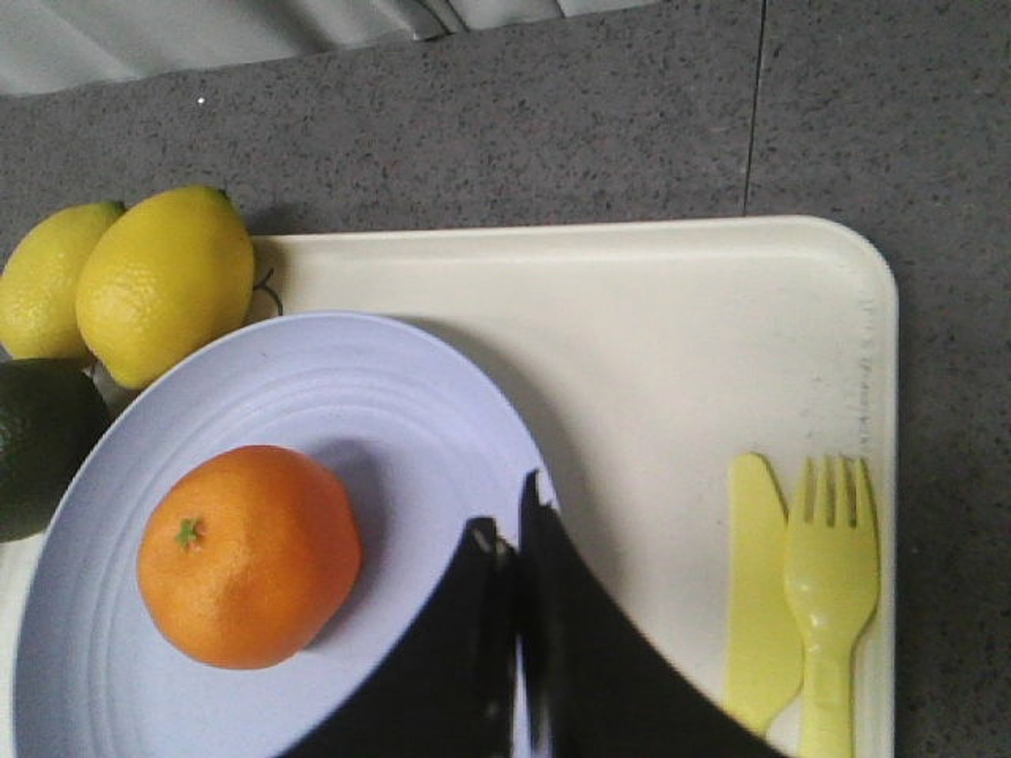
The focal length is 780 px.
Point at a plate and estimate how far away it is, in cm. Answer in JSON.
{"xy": [430, 449], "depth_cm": 29.6}
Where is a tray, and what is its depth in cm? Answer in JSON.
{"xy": [665, 348], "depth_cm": 27.6}
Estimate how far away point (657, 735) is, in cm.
6.3
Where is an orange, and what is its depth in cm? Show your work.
Location: (250, 545)
Edge pixels: (170, 489), (326, 621)
Size in pixels = √((326 − 170)² + (621 − 489)²) = 204 px
True size ≈ 6.6 cm
Distance = focal length × true size / size in pixels = 780 × 6.6 / 204 = 25.2 cm
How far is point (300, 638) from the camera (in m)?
0.25
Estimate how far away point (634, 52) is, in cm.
33.0
